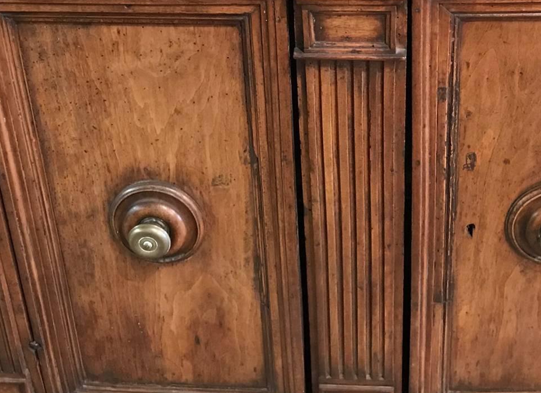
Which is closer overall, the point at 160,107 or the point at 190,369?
the point at 160,107

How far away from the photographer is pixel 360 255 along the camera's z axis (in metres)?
1.24

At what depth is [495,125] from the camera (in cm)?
112

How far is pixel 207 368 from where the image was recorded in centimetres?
140

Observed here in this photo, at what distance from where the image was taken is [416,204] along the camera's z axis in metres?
1.18

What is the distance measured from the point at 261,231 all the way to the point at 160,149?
0.18m

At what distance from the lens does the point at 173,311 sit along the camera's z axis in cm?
135

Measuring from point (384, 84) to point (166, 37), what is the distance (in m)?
0.27

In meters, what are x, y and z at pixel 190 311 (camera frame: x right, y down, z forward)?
(-0.11, 0.16, 1.35)

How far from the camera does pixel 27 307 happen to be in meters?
1.36

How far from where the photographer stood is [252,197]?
1234 millimetres

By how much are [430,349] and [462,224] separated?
0.21 m

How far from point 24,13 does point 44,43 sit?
0.04 meters

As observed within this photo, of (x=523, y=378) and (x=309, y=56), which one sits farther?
(x=523, y=378)

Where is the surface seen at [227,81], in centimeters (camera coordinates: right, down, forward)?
(-5, -14, 114)

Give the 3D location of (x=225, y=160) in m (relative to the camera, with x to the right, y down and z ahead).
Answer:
(-0.06, -0.05, 1.21)

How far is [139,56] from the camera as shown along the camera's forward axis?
114cm

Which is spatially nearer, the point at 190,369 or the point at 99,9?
the point at 99,9

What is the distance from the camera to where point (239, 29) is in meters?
1.10

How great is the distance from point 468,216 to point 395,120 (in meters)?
0.18

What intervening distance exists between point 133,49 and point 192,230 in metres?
0.27
